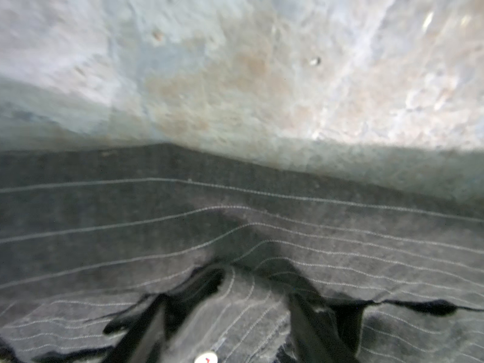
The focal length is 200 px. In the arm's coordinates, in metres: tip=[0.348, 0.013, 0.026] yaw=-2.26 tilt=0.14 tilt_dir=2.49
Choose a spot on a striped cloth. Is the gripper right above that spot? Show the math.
Striped cloth: pixel (119, 250)
Going straight down, the gripper lands at: (227, 302)
Offset right in the image ~ -0.038 m
Offset up in the image ~ 0.038 m
Image right, in the arm's axes = (cos(yaw), sin(yaw)) = (cos(-2.26), sin(-2.26)) = (-0.636, -0.772)
Image up, in the arm's axes = (-sin(yaw), cos(yaw)) = (0.772, -0.636)
Move = offset right * image right + offset up * image up = -0.038 * (-0.636, -0.772) + 0.038 * (0.772, -0.636) = (0.054, 0.005) m
New position = tip + move = (0.348, 0.013) + (0.054, 0.005) = (0.402, 0.018) m
Length of the move = sqrt(0.054**2 + 0.005**2) = 0.054 m
Lined up (within 0.02 m)? 0.054 >= 0.02, so no
